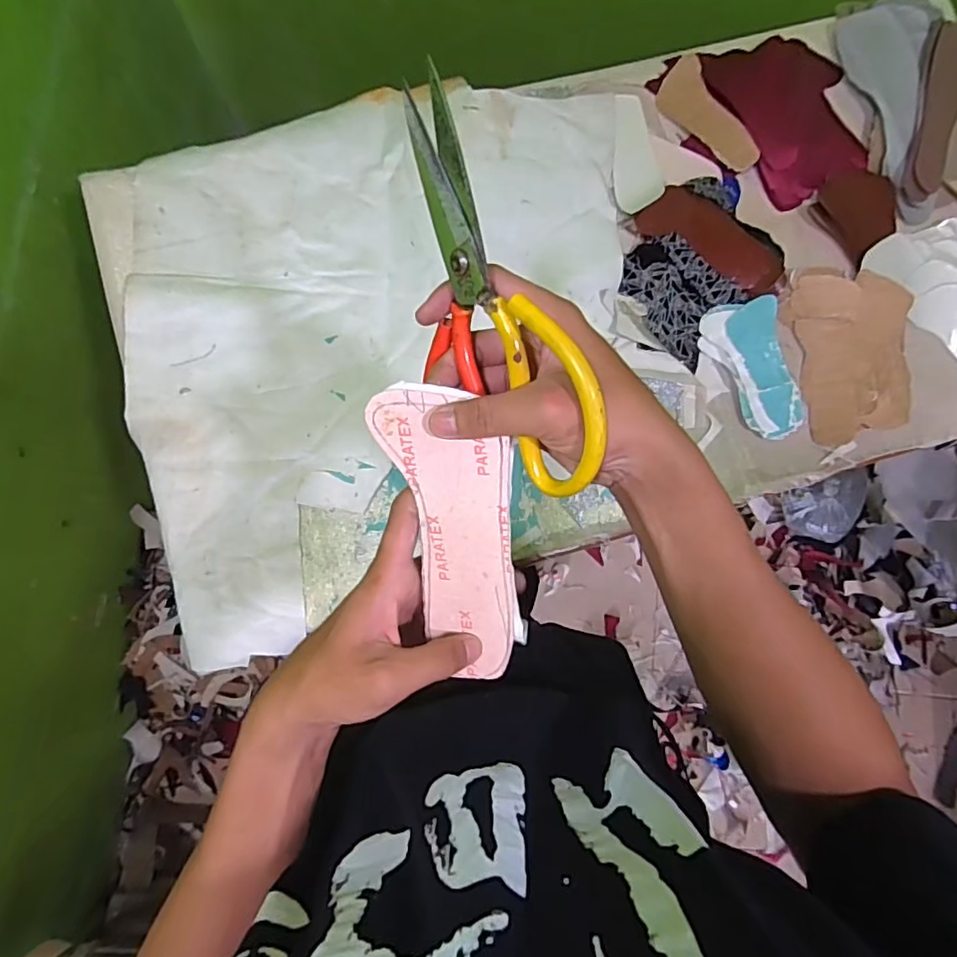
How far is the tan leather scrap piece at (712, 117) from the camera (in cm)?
74.9
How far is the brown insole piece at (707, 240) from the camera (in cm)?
73.0
